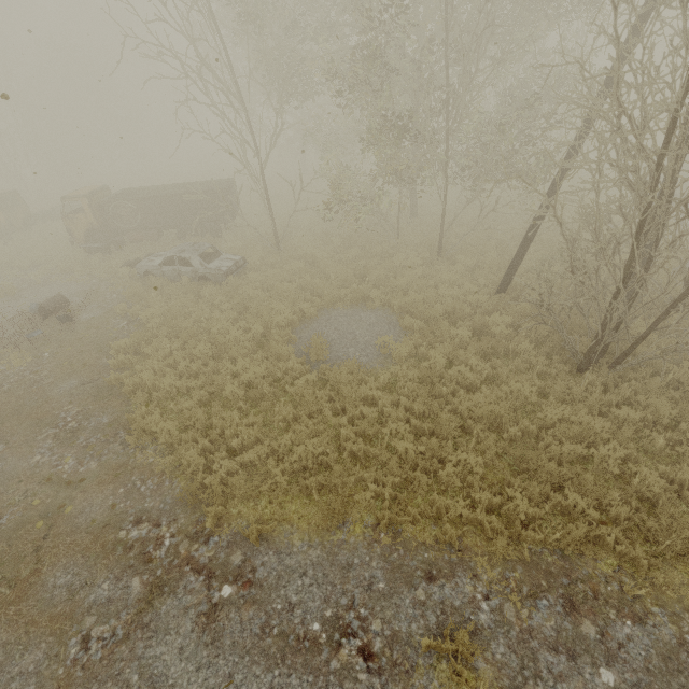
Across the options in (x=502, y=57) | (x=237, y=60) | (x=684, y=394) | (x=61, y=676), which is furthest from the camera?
(x=237, y=60)

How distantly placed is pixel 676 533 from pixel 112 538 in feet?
28.8

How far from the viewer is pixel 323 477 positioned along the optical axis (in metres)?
6.16

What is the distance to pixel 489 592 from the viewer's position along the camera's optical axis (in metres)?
4.88

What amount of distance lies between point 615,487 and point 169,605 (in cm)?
716

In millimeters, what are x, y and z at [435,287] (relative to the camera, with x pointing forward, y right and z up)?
(12453, 3288, 2043)

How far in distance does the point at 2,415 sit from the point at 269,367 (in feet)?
21.9

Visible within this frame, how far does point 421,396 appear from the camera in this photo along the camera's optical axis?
7516mm

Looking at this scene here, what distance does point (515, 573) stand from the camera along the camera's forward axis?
505cm

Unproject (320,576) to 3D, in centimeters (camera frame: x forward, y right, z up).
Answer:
(518, -36, -349)

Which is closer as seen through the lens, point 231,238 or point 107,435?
point 107,435

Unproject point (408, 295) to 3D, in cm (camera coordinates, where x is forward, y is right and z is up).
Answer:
(1128, 210, 160)

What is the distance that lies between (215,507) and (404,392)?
4410mm

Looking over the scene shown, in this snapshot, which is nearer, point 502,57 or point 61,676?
point 61,676

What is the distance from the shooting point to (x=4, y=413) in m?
8.55

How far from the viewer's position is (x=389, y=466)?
6203mm

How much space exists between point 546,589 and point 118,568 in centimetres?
645

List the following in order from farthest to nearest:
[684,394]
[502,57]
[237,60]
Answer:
[237,60], [502,57], [684,394]

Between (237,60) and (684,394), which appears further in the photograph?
(237,60)

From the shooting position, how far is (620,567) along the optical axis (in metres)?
5.02

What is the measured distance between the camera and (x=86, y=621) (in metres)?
4.92

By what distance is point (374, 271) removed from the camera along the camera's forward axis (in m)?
12.7

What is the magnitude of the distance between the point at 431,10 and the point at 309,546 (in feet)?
48.1
